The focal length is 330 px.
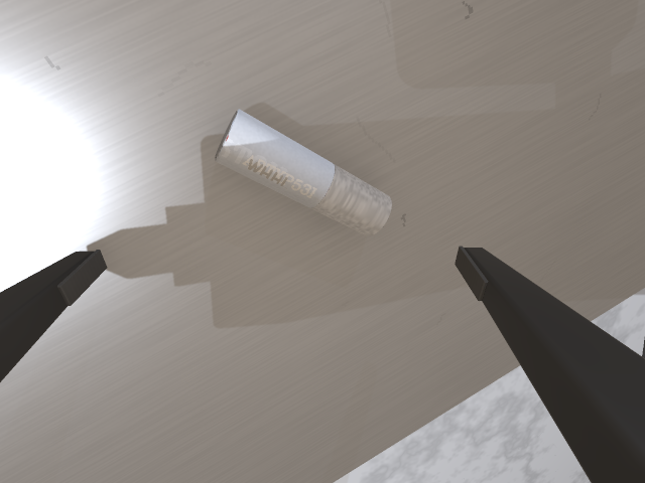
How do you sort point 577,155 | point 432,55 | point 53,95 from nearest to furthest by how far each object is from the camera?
1. point 53,95
2. point 432,55
3. point 577,155

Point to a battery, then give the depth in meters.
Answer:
[301,174], 0.084 meters

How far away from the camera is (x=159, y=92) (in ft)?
0.266

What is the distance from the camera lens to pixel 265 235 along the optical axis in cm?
10.3

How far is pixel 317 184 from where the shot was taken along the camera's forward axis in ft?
0.284

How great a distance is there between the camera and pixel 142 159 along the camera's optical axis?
0.280 feet

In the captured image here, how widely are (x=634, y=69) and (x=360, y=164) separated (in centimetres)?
11.2

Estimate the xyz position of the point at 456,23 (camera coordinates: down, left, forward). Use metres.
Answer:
(-0.064, -0.039, 0.096)

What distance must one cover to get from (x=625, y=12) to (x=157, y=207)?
16.4 cm

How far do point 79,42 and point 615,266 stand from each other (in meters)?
0.223

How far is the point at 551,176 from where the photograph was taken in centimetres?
12.8

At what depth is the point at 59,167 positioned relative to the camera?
0.265ft

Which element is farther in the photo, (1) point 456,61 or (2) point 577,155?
(2) point 577,155

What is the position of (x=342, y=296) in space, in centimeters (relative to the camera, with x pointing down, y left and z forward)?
(2.0, -0.7, 12.0)

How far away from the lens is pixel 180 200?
3.61 inches

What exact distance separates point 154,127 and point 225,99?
19mm

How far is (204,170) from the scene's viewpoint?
0.297 ft

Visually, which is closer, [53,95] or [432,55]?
[53,95]
